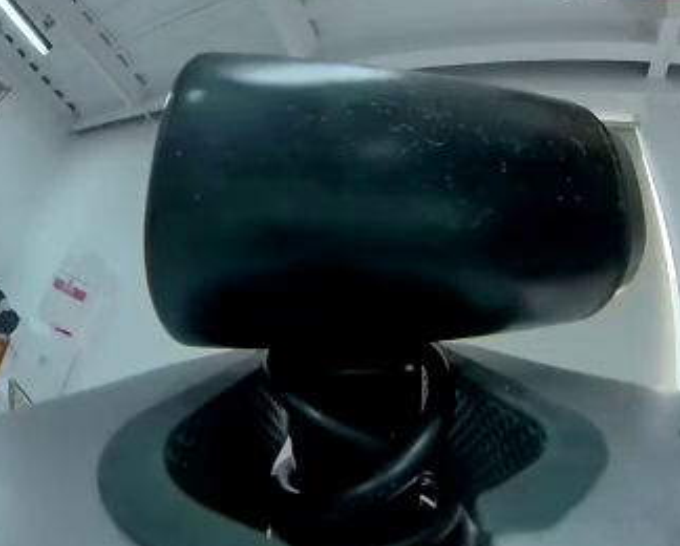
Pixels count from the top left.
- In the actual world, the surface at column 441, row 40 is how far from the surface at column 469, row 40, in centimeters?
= 15.6
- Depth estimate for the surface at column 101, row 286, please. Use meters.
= 1.670
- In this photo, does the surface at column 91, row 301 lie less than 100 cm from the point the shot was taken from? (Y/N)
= N
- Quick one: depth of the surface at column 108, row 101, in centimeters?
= 282.3
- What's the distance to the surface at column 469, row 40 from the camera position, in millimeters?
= 1270
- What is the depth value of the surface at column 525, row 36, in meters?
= 1.151
